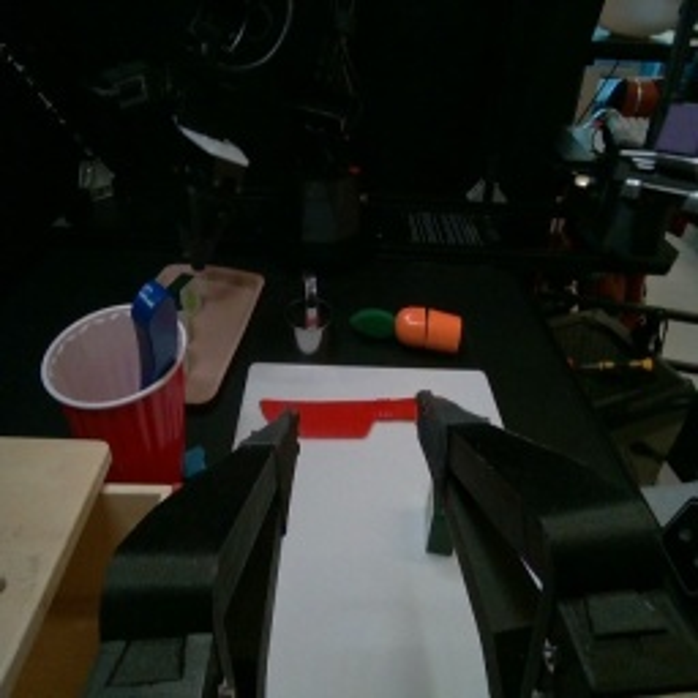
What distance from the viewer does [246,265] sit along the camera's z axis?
1.988 ft

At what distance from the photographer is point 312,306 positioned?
0.46 metres

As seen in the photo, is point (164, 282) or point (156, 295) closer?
point (156, 295)

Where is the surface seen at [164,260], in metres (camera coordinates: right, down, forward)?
(-0.270, -0.106, 0.611)

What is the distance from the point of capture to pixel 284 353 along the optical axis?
1.565ft

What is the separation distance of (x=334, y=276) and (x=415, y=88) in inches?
12.14

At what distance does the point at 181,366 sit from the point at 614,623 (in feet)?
0.94

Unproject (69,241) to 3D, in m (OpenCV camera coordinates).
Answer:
(-0.430, -0.133, 0.638)

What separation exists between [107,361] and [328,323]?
0.723ft

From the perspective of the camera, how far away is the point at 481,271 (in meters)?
0.61

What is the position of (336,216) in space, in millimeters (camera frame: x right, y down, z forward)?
(-18, -146, 584)

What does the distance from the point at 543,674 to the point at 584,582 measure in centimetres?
1.7

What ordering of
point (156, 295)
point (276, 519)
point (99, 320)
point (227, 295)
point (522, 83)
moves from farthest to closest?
1. point (522, 83)
2. point (227, 295)
3. point (99, 320)
4. point (156, 295)
5. point (276, 519)

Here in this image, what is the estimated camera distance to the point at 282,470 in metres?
0.12

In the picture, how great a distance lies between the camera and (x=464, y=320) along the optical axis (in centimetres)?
52.8

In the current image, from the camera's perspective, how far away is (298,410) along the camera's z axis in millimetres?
416

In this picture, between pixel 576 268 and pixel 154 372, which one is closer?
pixel 154 372

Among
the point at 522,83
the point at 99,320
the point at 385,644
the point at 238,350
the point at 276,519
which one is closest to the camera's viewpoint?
the point at 276,519

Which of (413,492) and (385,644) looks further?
(413,492)

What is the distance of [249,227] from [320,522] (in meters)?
0.44

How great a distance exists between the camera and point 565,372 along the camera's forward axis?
465 millimetres

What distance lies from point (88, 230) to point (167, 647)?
2.347 ft

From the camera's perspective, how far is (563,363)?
0.47 metres
